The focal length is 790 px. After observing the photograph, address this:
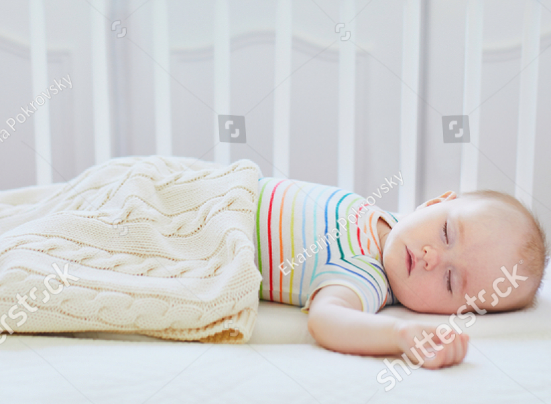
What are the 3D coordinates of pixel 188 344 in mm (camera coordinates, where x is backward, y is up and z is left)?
(-863, -154, 95)

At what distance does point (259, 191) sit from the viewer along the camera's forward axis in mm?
1061

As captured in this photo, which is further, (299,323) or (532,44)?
(532,44)

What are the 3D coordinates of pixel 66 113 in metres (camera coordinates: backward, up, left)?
(-1.55, 0.18, 0.42)

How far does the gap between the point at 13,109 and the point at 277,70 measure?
2.12ft

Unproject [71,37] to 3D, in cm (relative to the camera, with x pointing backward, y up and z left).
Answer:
(-152, 33, 40)

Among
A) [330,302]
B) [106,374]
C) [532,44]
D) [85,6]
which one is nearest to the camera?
[106,374]

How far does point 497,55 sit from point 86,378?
3.65ft

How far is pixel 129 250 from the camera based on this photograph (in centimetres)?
94

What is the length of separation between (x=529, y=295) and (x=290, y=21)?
1.75 ft

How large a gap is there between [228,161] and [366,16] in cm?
49

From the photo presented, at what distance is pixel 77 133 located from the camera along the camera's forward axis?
61.5 inches

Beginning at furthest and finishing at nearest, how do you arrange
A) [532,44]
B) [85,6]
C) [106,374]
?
[85,6], [532,44], [106,374]

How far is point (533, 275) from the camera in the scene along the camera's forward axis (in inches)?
38.3

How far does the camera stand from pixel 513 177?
1.61 metres

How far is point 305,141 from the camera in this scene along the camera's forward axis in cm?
161

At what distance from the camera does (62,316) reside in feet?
2.81

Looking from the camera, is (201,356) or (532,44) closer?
(201,356)

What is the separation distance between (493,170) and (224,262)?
865 millimetres

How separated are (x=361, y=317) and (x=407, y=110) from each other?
0.45 metres

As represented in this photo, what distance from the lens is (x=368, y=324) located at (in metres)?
0.85

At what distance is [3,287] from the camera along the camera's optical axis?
2.77 feet

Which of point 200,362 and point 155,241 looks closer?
point 200,362
